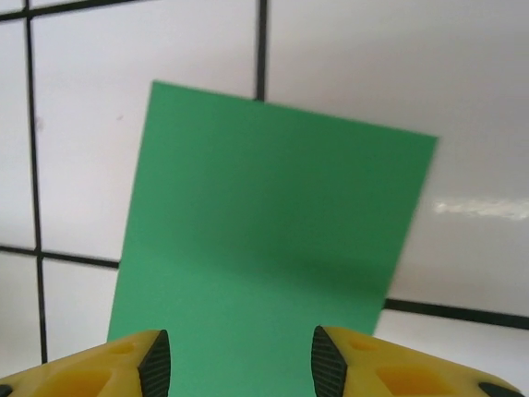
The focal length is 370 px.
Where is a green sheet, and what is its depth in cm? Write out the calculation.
Location: (271, 212)
Opposite edges: (124, 248), (383, 299)
Size in pixels = sqrt((383 - 124)^2 + (299 - 248)^2) = 264 px
Actual size ≈ 9.5 cm
Depth = focal length * actual size / size in pixels = 370 * 9.5 / 264 = 13.3 cm
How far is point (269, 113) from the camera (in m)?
0.118
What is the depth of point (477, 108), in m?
0.098
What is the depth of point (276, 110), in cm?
11.7
